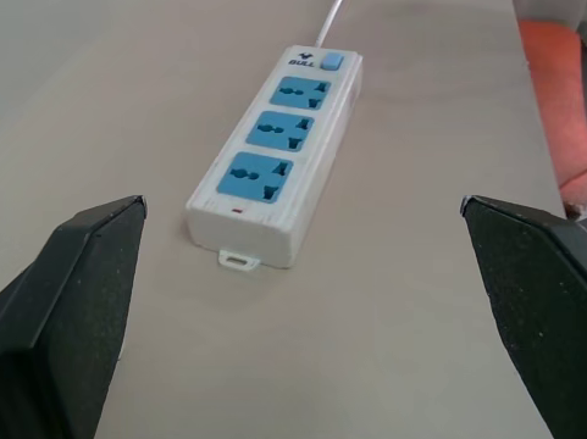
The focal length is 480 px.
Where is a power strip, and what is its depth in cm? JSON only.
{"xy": [250, 209], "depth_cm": 23.8}
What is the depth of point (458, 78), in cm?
35.9
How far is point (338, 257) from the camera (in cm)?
25.0
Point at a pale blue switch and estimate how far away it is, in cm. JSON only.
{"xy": [332, 62], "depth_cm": 31.7}
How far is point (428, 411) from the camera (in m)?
0.19
